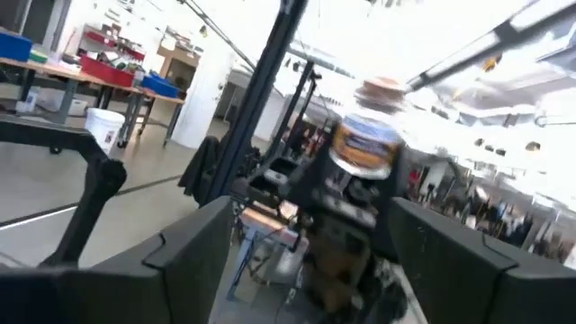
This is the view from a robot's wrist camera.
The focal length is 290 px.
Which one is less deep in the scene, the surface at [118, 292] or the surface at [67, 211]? surface at [118, 292]
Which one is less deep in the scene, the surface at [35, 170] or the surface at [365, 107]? surface at [365, 107]
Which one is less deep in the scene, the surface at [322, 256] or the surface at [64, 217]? surface at [322, 256]
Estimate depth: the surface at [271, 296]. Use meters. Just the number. 2.18
